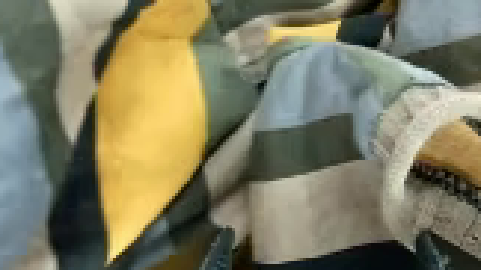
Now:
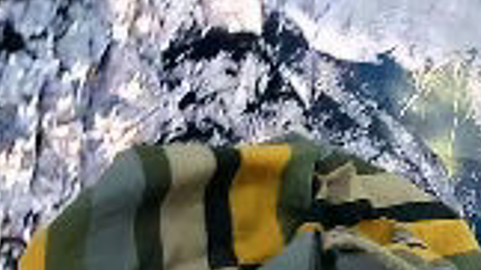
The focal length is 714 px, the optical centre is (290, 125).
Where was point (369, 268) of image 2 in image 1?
on the gripper
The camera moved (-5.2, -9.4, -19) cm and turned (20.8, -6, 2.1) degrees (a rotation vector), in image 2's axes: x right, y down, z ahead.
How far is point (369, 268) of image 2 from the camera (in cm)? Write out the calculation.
Match in image 1: it moves with the camera, so can't triangulate
Estimated depth ≈ 12.9 cm
